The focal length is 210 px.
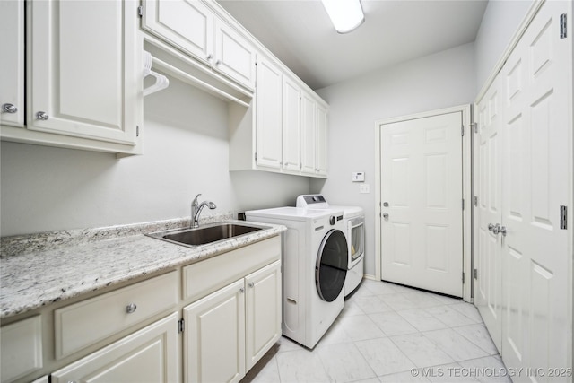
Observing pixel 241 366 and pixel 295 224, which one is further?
pixel 295 224

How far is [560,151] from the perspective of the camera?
821mm

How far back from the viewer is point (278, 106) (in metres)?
2.00

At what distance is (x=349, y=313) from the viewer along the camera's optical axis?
2.03 metres

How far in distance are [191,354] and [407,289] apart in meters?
2.46

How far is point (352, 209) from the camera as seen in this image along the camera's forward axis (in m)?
2.43

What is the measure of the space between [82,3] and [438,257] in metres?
3.31

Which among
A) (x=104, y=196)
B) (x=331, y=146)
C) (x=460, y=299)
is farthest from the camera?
(x=331, y=146)

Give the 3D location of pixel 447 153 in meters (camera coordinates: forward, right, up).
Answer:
(2.31, 1.75, 0.41)

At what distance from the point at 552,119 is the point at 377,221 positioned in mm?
1955

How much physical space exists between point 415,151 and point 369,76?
1.15 m

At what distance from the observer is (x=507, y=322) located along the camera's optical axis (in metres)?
1.32

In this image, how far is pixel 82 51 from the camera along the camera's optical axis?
872 mm

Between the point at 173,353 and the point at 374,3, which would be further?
the point at 374,3

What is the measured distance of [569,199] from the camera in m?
0.78

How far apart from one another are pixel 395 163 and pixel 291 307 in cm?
203

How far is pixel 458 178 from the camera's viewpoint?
2.26 m

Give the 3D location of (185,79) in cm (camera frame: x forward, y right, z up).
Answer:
(136, -65, 72)

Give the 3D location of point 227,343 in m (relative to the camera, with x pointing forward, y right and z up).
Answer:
(1.11, -0.31, -0.79)

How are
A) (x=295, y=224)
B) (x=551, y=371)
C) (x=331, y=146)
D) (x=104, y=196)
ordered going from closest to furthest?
(x=551, y=371) < (x=104, y=196) < (x=295, y=224) < (x=331, y=146)

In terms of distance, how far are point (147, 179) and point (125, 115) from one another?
1.59 feet

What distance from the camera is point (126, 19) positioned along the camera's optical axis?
100 cm

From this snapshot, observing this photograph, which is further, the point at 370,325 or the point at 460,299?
the point at 460,299
